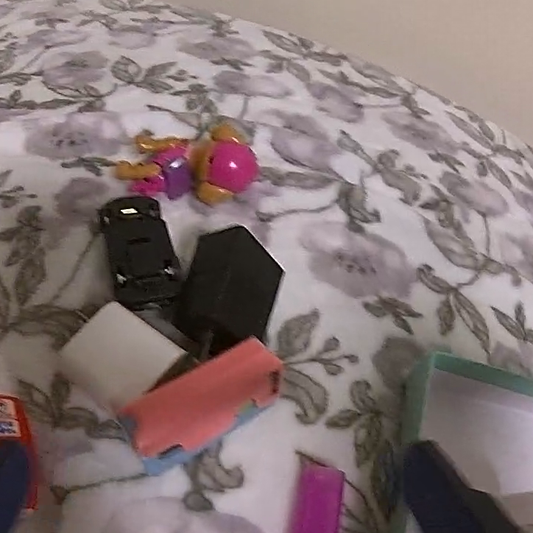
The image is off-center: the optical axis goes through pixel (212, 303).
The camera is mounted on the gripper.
If the camera's axes are x forward, y left, z up, what are the coordinates of the toy car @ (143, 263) relative to the camera, in millimeters?
(216, 34, 25)
